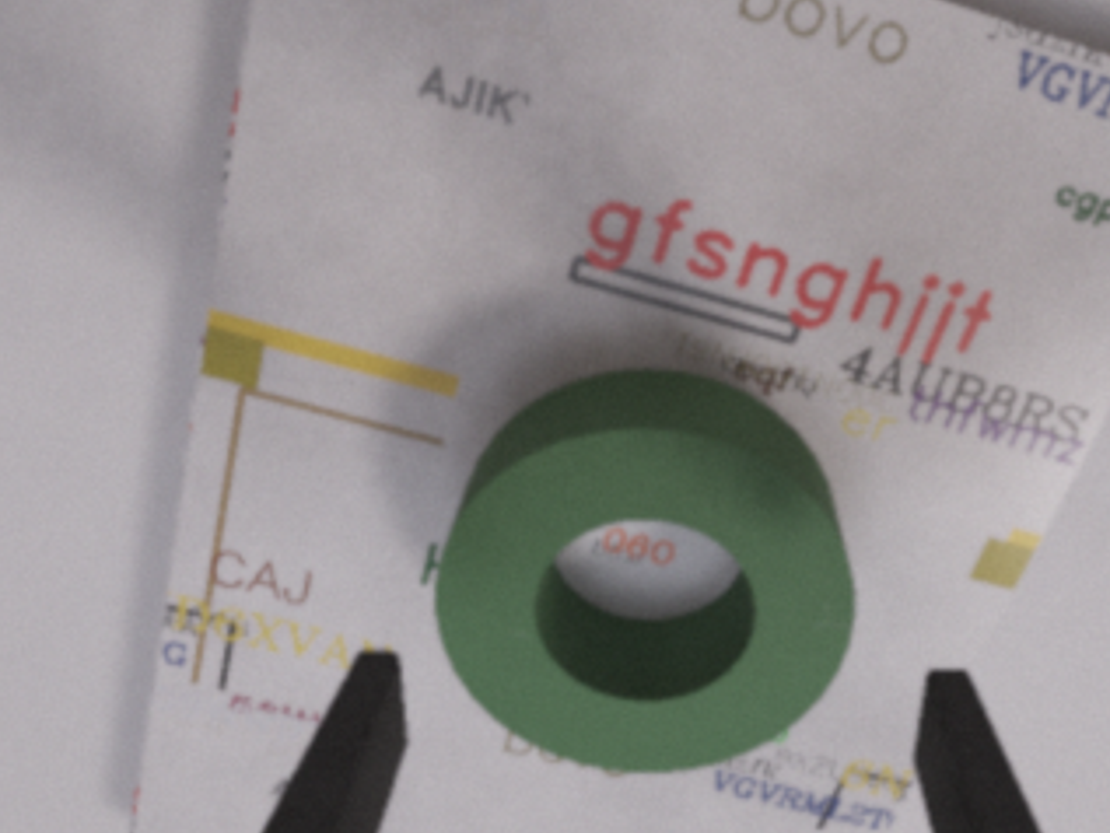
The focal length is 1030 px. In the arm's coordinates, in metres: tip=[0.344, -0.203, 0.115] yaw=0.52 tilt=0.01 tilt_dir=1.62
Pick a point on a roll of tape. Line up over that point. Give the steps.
Roll of tape: at (625, 663)
Going straight down, the gripper lands at: (667, 506)
Gap right in the image ~ -0.006 m
Gap up in the image ~ -0.022 m
Image right, in the arm's axes = (cos(yaw), sin(yaw)) = (cos(0.52), sin(0.52)) = (0.868, 0.497)
Image up, in the arm's axes = (-sin(yaw), cos(yaw)) = (-0.497, 0.868)
Move = gap right * image right + gap up * image up = -0.006 * (0.868, 0.497) + (-0.022) * (-0.497, 0.868) = (0.006, -0.022) m
Goal = tip + move = (0.344, -0.203) + (0.006, -0.022) = (0.350, -0.225) m
Length of the move = sqrt(0.006**2 + (-0.022)**2) = 0.023 m
Already lined up (within 0.02 m)? 0.023 >= 0.02, so no
